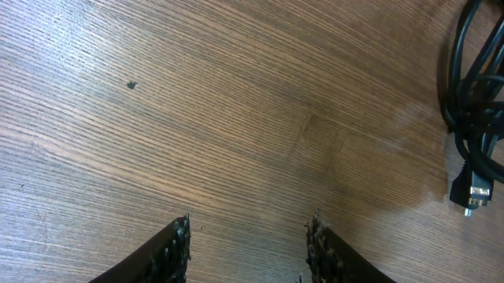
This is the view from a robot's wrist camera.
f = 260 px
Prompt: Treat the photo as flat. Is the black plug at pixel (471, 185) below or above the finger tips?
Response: The black plug at pixel (471, 185) appears above the finger tips in the photo.

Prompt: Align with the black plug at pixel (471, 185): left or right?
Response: It's right for the black plug at pixel (471, 185).

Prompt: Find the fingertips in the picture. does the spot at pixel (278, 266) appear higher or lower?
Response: In the picture, the spot at pixel (278, 266) appears lower than the fingertips.

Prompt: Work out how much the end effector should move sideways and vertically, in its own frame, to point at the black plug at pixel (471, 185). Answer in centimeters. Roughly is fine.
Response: The gripper should go 20 centimeters right and 6 centimeters down.

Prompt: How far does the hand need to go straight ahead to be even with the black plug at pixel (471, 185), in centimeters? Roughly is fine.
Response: It's 12 centimeters.

